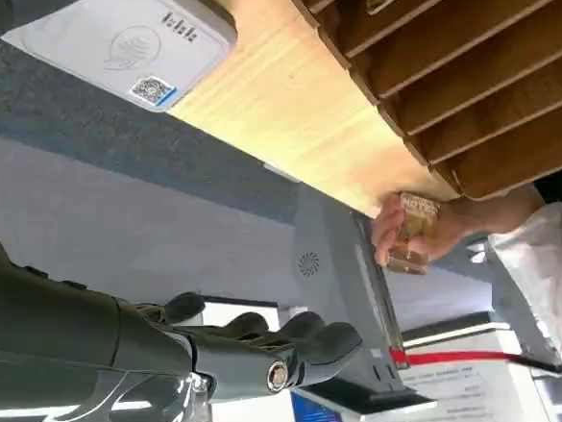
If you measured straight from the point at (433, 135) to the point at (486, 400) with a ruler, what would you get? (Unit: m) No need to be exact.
That's roughly 8.02 meters.

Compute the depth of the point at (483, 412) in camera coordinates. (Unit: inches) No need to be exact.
271 inches.

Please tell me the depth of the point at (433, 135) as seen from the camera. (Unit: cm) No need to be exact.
The depth is 25 centimeters.

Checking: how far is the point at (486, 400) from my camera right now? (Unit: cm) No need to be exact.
690 centimeters.

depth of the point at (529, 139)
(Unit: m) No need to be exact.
It's about 0.25 meters away.

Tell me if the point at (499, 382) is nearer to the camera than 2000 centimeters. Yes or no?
yes

